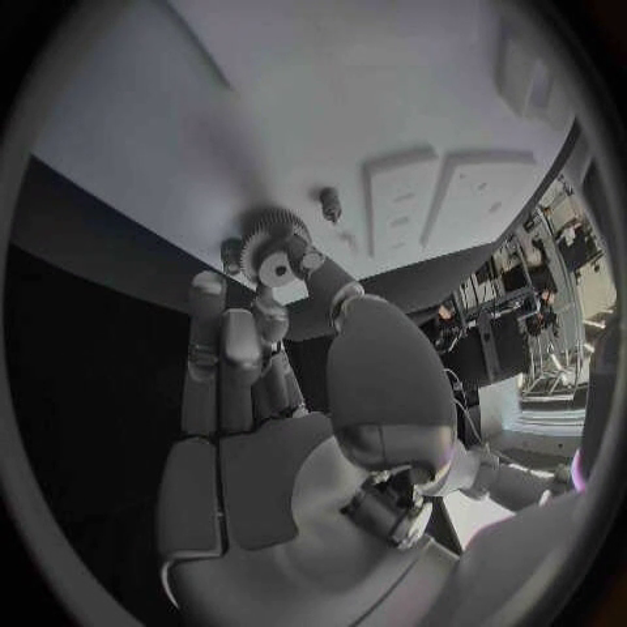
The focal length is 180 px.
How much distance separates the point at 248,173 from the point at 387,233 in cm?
13.1

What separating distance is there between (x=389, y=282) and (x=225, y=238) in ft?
0.89

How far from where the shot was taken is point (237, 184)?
95 millimetres

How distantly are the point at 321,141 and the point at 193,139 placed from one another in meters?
0.07

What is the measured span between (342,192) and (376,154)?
34 millimetres

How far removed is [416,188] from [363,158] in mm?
49

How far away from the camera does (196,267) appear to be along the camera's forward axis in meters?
0.17

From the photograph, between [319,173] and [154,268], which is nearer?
[319,173]

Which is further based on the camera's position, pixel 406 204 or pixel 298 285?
pixel 298 285

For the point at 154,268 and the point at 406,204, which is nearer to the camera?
the point at 406,204

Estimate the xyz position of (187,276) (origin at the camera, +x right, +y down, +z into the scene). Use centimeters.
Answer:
(-14.2, -3.4, 17.6)

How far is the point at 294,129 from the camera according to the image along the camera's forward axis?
7.2 centimetres

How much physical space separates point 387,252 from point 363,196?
0.09 metres

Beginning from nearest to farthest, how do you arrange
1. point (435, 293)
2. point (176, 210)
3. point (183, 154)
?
point (183, 154), point (176, 210), point (435, 293)

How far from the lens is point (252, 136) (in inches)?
2.80

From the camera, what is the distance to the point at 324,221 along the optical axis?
0.14 meters

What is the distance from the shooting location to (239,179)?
0.09m

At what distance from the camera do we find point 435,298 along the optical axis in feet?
1.56

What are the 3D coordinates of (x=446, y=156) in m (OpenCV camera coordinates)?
(0.094, -0.086, 0.080)

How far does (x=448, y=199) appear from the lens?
113mm

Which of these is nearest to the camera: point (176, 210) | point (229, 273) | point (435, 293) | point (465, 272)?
point (176, 210)

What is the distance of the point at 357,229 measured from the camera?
0.15 m

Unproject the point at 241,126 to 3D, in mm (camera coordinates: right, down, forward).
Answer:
(-34, -74, 64)
